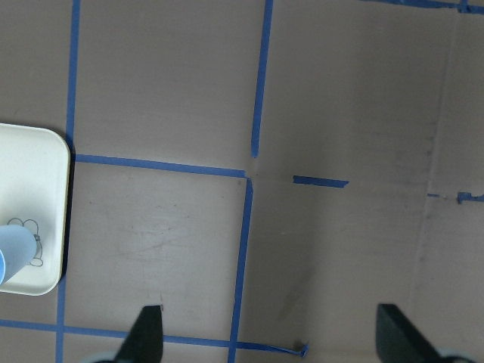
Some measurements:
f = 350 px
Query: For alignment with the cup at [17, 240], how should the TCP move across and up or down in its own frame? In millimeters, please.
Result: 290 mm left / 40 mm down
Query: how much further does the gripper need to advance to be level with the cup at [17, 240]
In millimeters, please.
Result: approx. 265 mm
